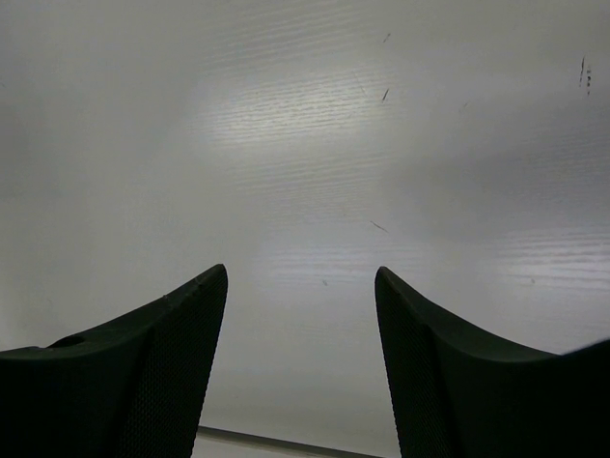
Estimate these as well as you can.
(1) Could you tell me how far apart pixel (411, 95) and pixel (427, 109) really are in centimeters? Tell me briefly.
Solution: The 3D distance between pixel (411, 95) and pixel (427, 109) comes to 1.4 cm.
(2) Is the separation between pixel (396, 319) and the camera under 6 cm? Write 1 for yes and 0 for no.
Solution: 0
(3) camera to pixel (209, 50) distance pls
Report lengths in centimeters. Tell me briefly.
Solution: The depth of pixel (209, 50) is 29.3 cm.
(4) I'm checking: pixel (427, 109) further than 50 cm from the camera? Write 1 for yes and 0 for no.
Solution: 0
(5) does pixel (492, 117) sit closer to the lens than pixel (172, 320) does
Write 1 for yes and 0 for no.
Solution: 0
